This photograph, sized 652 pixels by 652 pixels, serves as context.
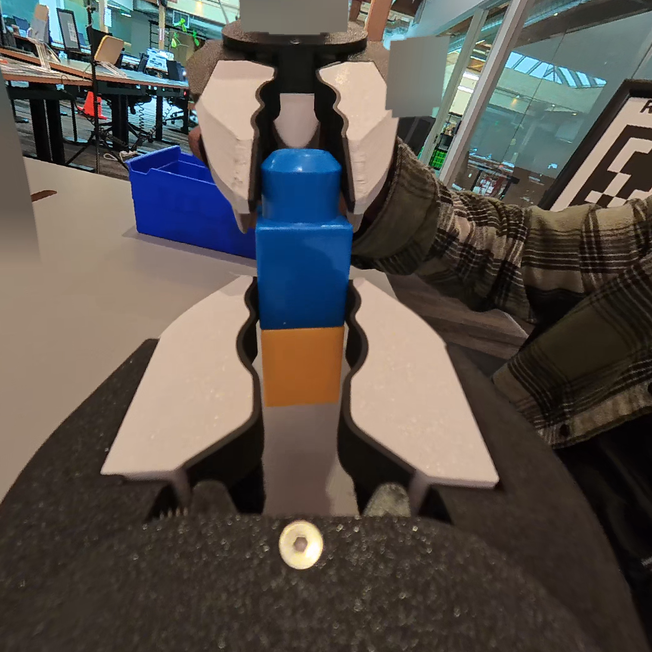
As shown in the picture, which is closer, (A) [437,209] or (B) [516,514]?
(B) [516,514]

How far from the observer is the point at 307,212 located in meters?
0.106

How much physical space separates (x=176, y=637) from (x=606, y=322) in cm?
41.8

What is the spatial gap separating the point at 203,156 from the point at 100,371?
210 mm

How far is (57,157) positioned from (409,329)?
12.302ft

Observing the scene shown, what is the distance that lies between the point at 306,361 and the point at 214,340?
47 millimetres

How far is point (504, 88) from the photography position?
3.827 metres

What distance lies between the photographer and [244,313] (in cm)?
10.1

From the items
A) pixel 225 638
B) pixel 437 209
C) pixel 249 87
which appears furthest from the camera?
pixel 437 209

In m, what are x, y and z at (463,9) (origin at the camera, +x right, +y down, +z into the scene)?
(1.716, -4.010, 4.248)

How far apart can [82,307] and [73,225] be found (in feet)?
0.721

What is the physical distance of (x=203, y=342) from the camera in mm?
90

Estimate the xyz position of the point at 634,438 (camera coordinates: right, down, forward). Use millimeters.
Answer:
(249, 89, 306)

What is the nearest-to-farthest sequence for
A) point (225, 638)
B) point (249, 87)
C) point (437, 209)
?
point (225, 638), point (249, 87), point (437, 209)

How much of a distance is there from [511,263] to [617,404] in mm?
172

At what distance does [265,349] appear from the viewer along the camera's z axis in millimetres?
127

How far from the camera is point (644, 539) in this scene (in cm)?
26.8

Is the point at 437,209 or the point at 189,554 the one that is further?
the point at 437,209

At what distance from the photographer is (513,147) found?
3.751 metres

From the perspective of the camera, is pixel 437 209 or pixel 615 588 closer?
pixel 615 588

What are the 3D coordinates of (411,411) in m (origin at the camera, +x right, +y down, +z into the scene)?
(0.018, 0.018, 0.077)

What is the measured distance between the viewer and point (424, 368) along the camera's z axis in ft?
0.288

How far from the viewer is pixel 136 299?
36.8 cm
